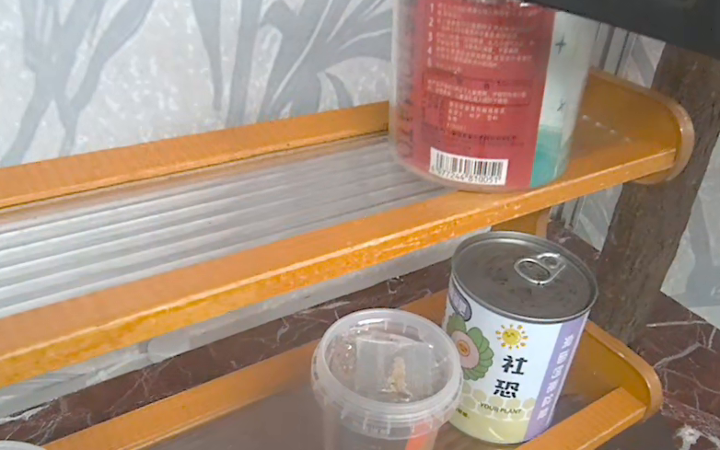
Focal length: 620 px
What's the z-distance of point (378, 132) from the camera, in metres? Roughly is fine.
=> approx. 0.31 m
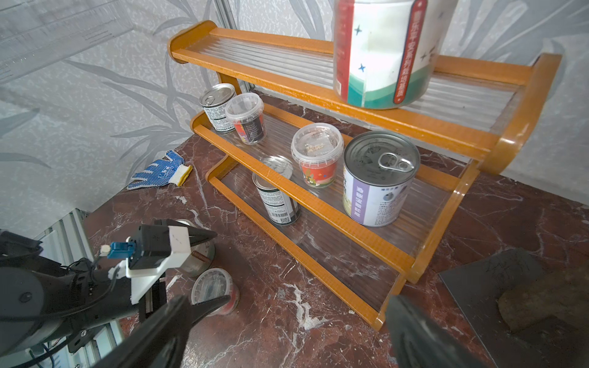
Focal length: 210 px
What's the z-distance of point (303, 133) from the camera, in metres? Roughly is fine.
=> approx. 0.29 m
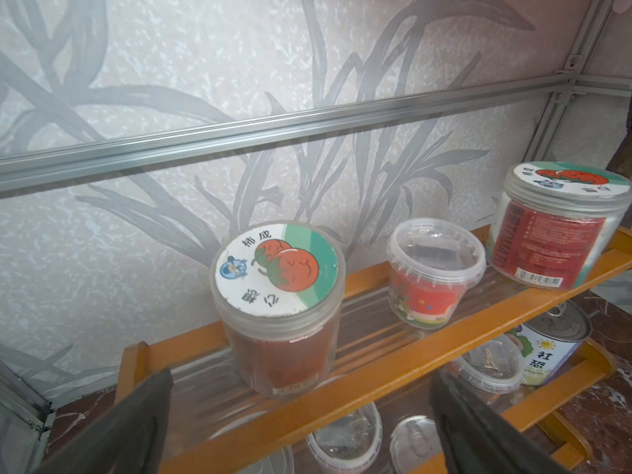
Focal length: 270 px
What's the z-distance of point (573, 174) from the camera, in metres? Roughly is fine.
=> approx. 0.25 m
